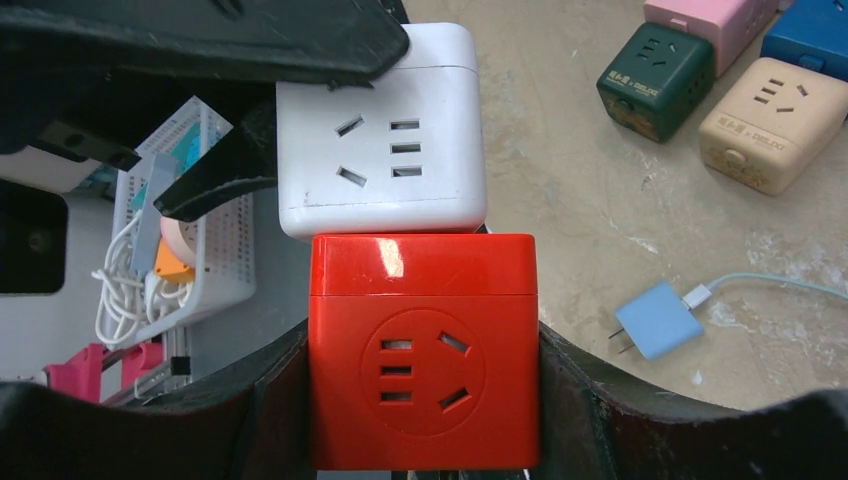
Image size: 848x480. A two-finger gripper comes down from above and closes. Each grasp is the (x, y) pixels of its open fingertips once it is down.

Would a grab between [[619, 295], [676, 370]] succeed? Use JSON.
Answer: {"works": true}

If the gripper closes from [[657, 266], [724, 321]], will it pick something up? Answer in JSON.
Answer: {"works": true}

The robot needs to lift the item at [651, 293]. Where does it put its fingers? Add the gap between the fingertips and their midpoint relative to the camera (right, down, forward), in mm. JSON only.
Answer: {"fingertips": [[653, 274], [711, 350]], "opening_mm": 63, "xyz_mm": [177, 46, 307]}

